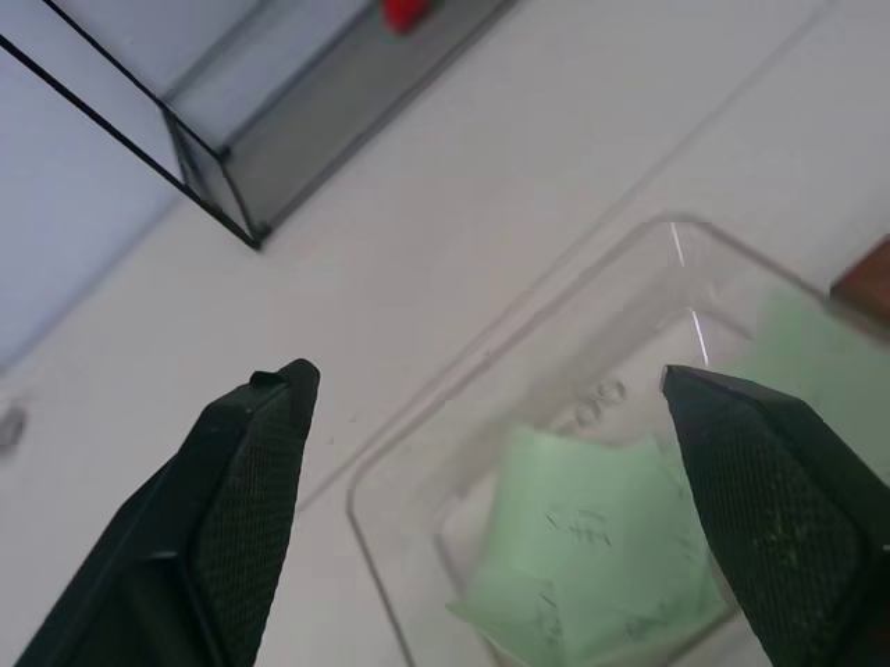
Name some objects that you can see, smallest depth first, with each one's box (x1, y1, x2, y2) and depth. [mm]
1. green paper: [449, 428, 726, 667], 179 mm
2. small gray object: [0, 406, 28, 454], 479 mm

